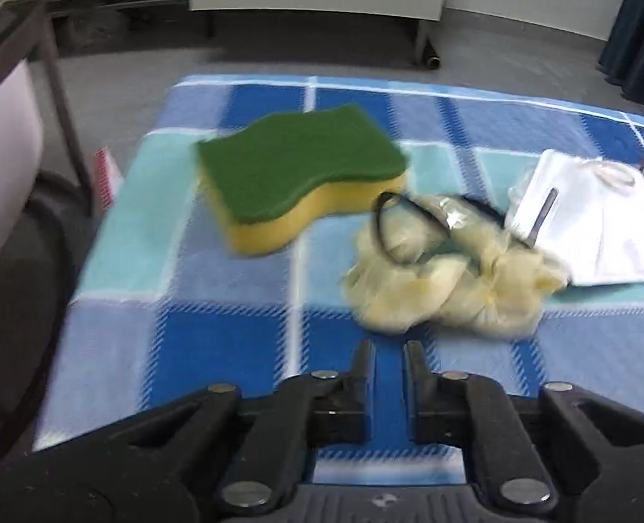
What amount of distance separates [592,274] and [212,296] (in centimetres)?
18.7

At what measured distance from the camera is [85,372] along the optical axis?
187mm

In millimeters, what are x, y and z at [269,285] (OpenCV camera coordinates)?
(-25, 11, 224)

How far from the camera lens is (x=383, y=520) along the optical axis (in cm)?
5.7

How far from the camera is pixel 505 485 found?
0.060 meters

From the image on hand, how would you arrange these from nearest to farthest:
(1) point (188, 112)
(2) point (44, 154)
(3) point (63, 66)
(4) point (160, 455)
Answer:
1. (4) point (160, 455)
2. (1) point (188, 112)
3. (2) point (44, 154)
4. (3) point (63, 66)

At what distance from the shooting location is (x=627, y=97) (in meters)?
1.244

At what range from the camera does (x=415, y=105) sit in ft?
1.135

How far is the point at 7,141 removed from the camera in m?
0.414

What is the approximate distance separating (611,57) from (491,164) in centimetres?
145.6

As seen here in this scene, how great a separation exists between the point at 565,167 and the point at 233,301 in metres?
0.186

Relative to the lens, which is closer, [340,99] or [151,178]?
[151,178]

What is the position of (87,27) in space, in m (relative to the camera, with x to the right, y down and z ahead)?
(-0.730, -0.683, 1.173)

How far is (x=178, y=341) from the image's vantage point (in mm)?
201

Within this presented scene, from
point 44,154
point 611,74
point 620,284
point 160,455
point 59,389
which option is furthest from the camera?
point 611,74

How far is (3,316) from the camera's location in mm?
614

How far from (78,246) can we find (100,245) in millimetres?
563

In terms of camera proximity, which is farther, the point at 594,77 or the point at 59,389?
the point at 594,77

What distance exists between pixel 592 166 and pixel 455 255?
0.113m

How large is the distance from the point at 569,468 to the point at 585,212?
0.175 metres

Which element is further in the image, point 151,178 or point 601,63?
point 601,63

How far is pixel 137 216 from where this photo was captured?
0.250m

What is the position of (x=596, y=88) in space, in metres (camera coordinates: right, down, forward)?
(0.877, -0.567, 1.276)
